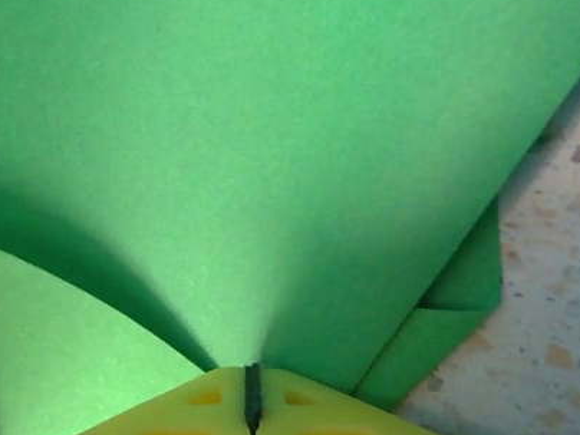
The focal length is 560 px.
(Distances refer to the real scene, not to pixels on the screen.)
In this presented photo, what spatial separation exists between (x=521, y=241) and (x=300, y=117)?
0.030m

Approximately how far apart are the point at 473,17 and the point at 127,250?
0.057 meters

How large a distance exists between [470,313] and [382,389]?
1.8cm

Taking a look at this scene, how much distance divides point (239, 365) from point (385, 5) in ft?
0.185

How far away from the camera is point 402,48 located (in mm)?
64

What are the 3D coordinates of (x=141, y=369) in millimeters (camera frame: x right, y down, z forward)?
(-24, 25, 91)

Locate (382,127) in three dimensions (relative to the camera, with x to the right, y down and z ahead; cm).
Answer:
(1.1, -1.1, 6.8)

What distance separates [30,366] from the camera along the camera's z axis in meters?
0.092

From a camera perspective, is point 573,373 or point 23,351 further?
point 23,351

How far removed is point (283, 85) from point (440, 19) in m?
0.020

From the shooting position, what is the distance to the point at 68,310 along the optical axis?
0.088 meters

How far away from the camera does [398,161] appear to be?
0.068m

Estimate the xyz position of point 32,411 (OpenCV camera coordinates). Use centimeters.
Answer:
(-4.5, 3.4, 9.6)

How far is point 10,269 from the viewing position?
0.085 m

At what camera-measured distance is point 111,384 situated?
0.303 feet

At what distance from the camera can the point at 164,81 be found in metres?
0.075

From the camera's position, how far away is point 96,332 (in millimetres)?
89

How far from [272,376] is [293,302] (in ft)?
0.046

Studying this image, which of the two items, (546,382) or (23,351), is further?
(23,351)

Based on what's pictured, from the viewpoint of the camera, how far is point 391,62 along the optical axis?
0.065m
